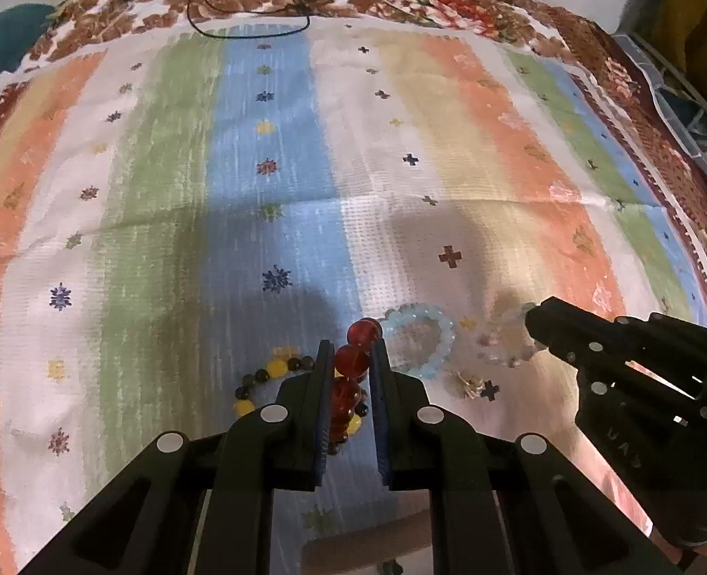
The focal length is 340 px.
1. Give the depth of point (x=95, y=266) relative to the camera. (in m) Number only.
0.219
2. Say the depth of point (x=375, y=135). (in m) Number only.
0.327
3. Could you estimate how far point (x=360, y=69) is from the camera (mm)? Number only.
382
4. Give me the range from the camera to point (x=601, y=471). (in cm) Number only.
21.1
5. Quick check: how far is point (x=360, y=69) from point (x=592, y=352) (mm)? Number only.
426
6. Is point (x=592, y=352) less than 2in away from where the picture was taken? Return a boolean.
False
